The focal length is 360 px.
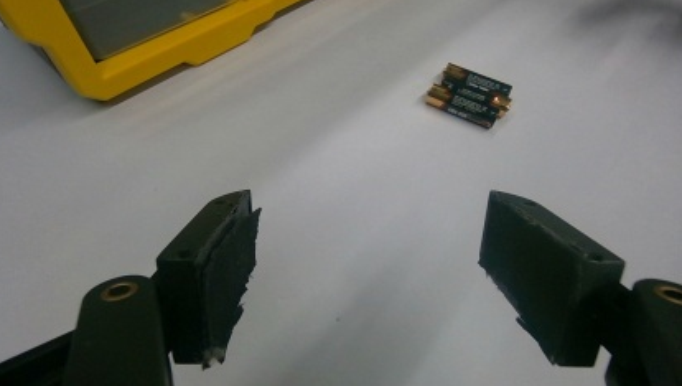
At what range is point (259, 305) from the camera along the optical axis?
0.571 feet

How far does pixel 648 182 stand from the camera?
0.235 meters

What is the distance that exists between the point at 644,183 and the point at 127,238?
0.318 m

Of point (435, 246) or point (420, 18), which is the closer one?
point (435, 246)

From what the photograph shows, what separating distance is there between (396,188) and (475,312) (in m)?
0.081

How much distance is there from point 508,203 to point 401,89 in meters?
0.194

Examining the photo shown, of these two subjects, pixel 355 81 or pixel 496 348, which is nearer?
pixel 496 348

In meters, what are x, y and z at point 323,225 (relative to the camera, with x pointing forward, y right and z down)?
(0.201, -0.010, 0.018)

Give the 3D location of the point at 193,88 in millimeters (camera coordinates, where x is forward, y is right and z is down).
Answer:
(254, -105, -75)

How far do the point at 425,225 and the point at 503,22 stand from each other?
0.780ft

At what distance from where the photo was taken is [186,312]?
6.8 centimetres

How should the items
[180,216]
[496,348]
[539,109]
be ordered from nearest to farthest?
[496,348] → [180,216] → [539,109]

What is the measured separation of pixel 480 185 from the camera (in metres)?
0.224

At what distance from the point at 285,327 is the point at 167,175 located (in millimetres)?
115

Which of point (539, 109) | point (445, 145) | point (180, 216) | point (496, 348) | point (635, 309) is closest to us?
point (635, 309)

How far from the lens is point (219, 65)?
0.270 metres

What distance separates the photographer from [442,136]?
245 mm

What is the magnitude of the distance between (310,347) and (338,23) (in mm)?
263

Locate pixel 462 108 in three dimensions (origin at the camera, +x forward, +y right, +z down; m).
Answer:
(0.248, 0.084, -0.059)

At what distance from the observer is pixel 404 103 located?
0.260m

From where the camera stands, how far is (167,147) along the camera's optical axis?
0.224 meters

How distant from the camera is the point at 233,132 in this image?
234mm
